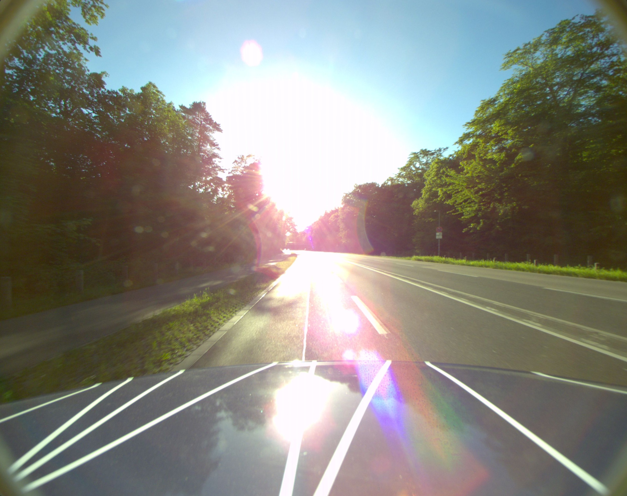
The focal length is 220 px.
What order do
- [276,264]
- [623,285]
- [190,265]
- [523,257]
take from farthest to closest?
[276,264], [523,257], [190,265], [623,285]

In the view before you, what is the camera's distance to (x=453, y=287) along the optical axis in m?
8.79

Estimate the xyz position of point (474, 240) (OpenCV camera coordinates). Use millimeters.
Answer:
(15903, -952, 21942)

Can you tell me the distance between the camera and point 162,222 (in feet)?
48.1

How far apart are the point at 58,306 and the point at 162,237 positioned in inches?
276

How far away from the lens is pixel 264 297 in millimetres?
7796

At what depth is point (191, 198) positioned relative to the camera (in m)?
15.3

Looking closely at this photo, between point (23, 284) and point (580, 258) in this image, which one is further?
point (580, 258)

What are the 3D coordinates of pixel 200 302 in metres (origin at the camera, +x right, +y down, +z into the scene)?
(-3.61, 1.64, 6.95)

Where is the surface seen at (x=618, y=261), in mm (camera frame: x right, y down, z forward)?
(15150, 550, 10969)

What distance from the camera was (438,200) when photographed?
25.4 meters

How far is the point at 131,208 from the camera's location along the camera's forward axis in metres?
10.7

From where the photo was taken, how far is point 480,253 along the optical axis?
21660 mm

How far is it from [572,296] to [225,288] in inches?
471

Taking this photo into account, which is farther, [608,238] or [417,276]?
[608,238]

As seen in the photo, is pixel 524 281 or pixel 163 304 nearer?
pixel 163 304

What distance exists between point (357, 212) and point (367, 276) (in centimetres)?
5391

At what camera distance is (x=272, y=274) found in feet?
46.6

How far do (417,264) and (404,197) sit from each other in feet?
101

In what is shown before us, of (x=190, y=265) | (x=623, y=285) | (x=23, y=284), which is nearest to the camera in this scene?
(x=23, y=284)

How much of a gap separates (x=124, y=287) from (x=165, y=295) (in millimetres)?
1886

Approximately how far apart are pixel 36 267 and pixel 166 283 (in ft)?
13.2

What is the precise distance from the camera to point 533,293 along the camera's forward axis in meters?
7.25
